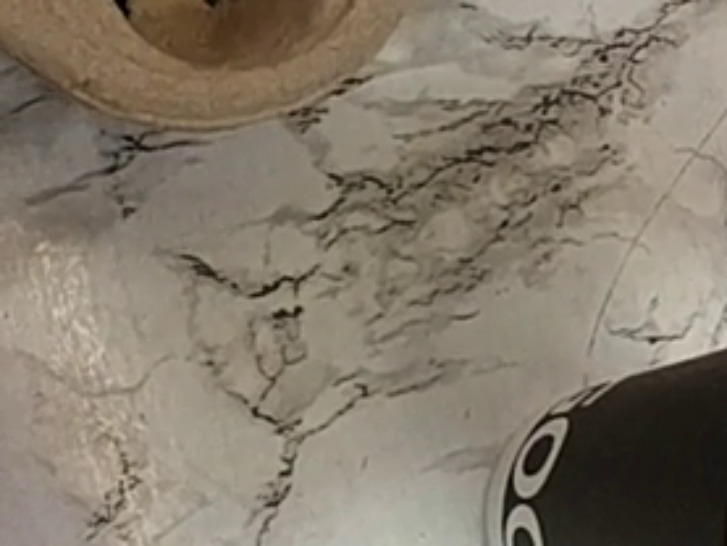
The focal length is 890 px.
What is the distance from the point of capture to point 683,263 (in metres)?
0.239

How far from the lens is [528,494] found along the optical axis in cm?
18.2

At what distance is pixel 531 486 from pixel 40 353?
0.343 feet

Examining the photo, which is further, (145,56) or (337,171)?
(337,171)

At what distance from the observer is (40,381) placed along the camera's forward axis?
0.173m

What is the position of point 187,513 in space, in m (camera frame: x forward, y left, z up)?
(0.180, 0.038, -0.050)

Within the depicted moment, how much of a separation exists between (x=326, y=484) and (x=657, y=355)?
0.323 feet

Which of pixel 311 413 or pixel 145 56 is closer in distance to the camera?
pixel 145 56

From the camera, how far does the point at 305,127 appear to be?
203 millimetres

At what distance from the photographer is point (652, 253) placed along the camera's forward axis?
0.772 feet

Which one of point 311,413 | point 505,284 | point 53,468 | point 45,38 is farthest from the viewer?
point 505,284

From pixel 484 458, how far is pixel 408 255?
0.168 ft

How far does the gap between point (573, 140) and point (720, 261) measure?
0.196ft

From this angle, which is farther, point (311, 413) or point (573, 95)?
point (573, 95)

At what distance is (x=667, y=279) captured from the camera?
23.6cm

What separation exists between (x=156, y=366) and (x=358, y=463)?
0.049 metres

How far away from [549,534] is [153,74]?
0.371 feet

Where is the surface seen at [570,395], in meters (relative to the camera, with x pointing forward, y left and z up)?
(0.218, -0.051, -0.031)

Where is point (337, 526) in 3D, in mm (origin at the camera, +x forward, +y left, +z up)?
(191, 7, -55)

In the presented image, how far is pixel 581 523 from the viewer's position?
155 mm

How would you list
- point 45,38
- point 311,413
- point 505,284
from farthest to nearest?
point 505,284 → point 311,413 → point 45,38

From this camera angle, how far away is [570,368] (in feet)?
0.721

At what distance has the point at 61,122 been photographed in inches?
7.18
